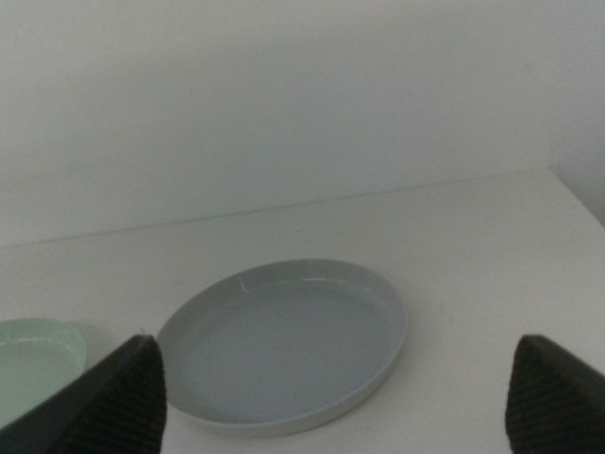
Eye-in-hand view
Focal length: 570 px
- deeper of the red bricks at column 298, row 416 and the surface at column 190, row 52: not in this picture
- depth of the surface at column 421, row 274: 19in
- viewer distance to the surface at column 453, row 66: 23in
